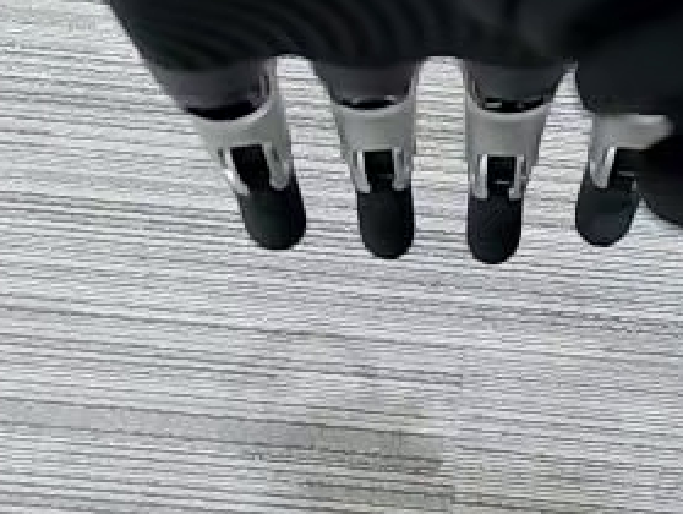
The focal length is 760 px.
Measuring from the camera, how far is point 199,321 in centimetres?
65.7

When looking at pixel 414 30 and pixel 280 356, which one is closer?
pixel 414 30

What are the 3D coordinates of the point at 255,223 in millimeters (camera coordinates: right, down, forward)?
(-22, -8, 214)

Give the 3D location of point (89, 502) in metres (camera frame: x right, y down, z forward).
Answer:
(-0.189, 0.189, 0.608)

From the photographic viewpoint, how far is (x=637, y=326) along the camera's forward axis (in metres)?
0.591

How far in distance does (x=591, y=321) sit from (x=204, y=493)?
1.095 ft

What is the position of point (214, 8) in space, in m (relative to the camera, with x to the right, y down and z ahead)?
(-0.011, -0.023, 0.078)

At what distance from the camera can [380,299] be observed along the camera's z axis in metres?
0.641

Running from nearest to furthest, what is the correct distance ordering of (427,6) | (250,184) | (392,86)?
1. (427,6)
2. (392,86)
3. (250,184)

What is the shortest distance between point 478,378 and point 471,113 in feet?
1.594

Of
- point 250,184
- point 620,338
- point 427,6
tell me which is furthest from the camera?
point 620,338

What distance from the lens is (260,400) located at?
0.622 metres

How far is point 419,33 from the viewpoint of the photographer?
8.2cm

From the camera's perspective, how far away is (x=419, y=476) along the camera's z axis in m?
0.576

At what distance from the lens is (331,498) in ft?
1.904

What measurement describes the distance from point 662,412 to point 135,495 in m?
0.412

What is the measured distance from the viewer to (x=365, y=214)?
19.7 cm

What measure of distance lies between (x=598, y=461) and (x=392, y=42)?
21.21 inches

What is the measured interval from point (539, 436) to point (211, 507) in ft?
0.845

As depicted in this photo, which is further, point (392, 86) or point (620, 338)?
point (620, 338)

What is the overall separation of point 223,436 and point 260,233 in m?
0.428

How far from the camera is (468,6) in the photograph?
0.072 meters

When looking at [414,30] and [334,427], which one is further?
[334,427]
